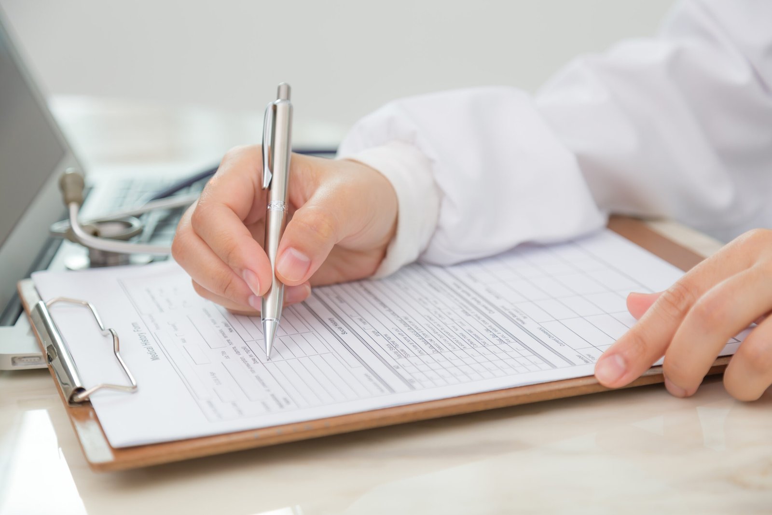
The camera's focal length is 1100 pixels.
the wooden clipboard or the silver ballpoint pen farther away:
the silver ballpoint pen
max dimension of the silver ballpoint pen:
0.135 meters
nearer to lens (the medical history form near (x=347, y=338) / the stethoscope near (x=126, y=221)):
the medical history form
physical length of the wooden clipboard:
0.267 meters
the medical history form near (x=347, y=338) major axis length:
0.309 meters
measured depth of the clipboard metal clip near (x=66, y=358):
0.480 meters
